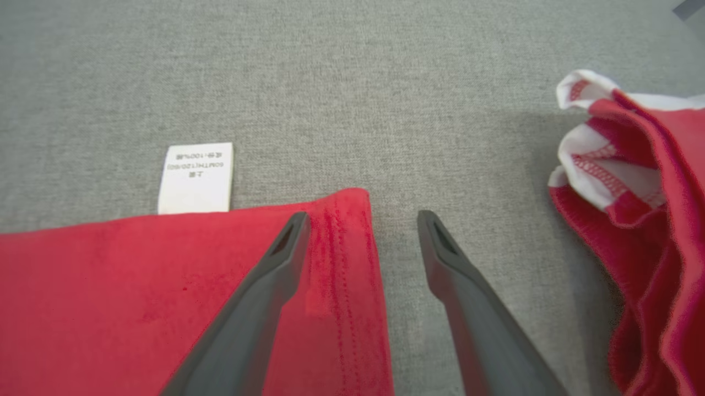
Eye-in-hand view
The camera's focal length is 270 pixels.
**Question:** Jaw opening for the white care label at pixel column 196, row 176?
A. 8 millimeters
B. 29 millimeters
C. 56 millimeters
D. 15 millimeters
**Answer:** B.

